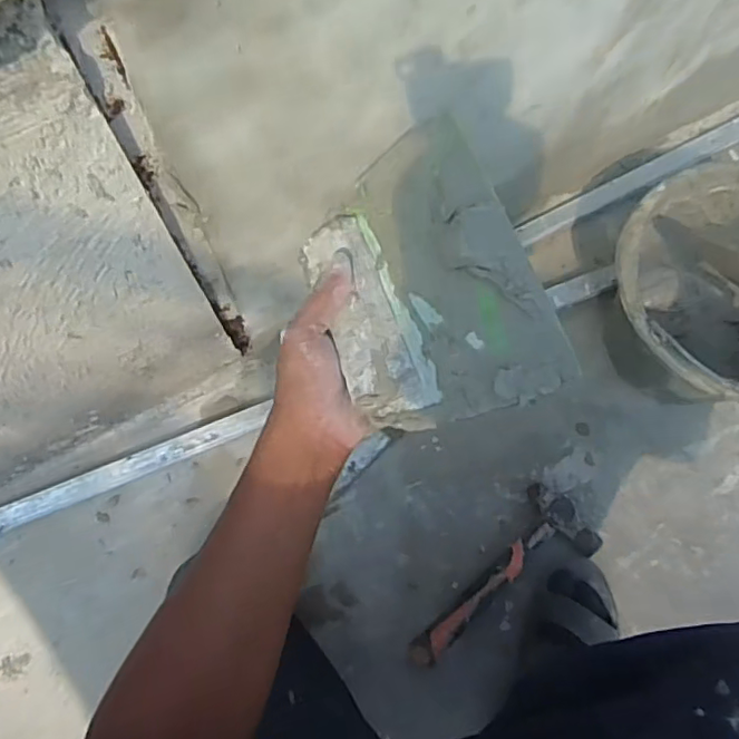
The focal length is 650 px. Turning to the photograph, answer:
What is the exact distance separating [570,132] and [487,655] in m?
0.655

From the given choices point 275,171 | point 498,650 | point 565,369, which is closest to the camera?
point 565,369

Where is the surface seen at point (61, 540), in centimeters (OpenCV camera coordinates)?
(-39.2, 21.7, 81.7)

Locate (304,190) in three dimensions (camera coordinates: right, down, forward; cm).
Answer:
(-6.2, -17.3, 62.5)

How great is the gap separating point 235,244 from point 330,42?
220 millimetres

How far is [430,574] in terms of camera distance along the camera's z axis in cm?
81.6

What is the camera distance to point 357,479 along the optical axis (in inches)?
33.27

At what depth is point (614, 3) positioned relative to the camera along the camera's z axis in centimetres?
63.6

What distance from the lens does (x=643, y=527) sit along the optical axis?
825 millimetres

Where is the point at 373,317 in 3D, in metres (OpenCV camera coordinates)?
(0.003, -0.034, 0.421)

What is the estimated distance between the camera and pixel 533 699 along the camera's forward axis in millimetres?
519

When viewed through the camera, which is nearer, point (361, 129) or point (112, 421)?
point (361, 129)

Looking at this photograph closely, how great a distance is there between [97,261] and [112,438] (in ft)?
1.219

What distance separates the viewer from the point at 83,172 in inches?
18.41

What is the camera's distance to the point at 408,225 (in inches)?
17.11

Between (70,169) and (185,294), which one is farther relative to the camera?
(185,294)

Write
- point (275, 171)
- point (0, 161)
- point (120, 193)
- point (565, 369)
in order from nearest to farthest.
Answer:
point (565, 369) < point (0, 161) < point (120, 193) < point (275, 171)

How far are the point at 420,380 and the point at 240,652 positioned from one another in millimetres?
196

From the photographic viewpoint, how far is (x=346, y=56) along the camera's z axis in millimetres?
502

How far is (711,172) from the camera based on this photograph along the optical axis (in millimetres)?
767

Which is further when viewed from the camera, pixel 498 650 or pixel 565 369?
pixel 498 650

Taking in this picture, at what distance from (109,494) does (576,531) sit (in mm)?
596

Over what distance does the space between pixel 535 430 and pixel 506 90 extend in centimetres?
42.5
